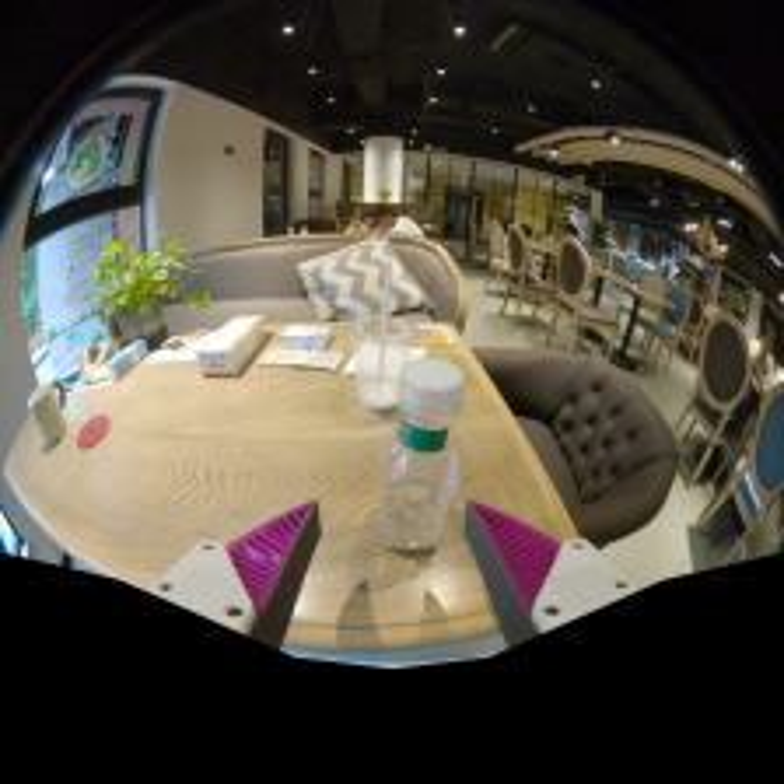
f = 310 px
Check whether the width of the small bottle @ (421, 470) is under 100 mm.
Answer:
Yes.
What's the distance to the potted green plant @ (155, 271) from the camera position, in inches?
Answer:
19.7 in.
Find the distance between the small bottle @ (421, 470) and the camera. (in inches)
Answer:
7.7 in.
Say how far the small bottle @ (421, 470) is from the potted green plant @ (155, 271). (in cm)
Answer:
72.2 cm.
